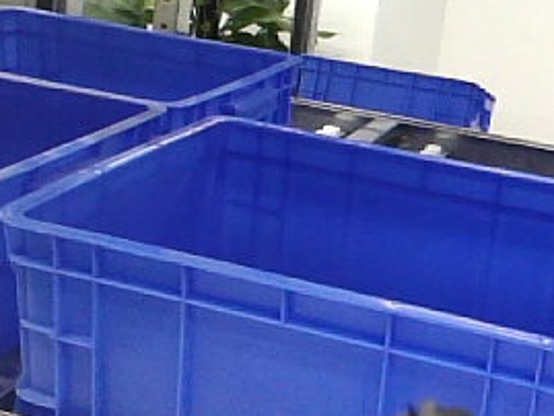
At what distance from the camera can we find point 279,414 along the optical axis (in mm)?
666

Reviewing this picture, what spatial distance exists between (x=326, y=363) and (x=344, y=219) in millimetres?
321

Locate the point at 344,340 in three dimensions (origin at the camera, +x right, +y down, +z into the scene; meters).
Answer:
(0.042, 0.082, 0.625)

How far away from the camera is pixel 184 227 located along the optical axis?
3.070 ft

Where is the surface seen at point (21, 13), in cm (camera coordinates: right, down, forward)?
(-34.4, -26.5, 144.5)

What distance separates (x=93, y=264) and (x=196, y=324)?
7.9 centimetres

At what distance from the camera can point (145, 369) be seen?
0.697m

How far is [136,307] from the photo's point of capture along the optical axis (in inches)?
26.91

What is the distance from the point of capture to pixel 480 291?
2.971 ft

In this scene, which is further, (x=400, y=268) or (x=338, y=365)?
(x=400, y=268)

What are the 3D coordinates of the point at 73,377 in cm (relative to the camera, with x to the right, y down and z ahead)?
(-13.9, 11.7, 72.3)

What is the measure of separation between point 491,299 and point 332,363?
310 millimetres

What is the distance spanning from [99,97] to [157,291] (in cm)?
40.5

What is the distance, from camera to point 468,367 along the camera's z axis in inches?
23.44

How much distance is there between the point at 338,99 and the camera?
2315 millimetres

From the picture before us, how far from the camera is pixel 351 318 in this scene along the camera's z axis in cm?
62.0

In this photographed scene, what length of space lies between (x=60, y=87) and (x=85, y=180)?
286 mm

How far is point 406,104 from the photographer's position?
227.9 cm

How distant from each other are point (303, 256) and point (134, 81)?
51.5cm
